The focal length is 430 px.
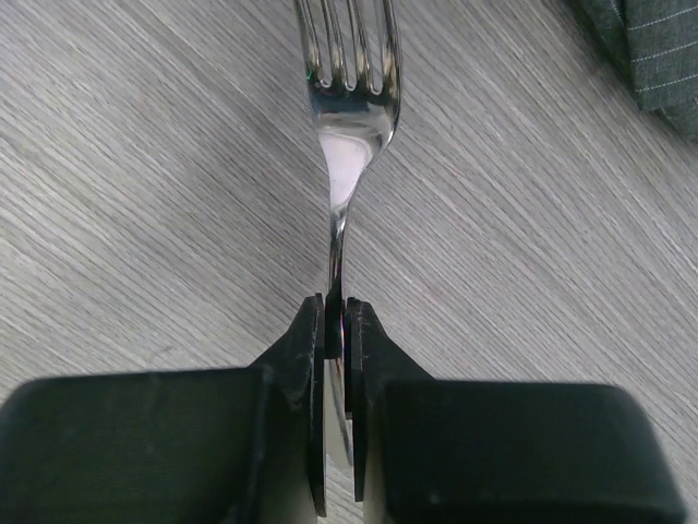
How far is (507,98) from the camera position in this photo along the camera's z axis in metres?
0.19

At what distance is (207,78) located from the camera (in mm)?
163

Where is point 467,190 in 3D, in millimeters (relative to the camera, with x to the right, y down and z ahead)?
(52, -32, 191)

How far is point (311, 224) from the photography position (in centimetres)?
18.1

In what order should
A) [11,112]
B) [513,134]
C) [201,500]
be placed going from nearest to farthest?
[201,500] → [11,112] → [513,134]

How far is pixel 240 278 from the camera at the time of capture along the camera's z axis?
18.0cm

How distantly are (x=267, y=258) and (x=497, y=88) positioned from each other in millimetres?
124

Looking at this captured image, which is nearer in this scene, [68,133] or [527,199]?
[68,133]

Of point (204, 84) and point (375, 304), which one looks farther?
point (375, 304)

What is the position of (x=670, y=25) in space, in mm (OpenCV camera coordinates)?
(111, -82, 147)

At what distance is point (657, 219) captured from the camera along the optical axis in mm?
212

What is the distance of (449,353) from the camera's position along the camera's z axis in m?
0.20

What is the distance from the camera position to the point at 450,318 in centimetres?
20.1

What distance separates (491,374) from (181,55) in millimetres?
196

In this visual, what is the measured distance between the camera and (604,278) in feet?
0.70

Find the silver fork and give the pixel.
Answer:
[349,109]

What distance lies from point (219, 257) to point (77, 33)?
0.312ft
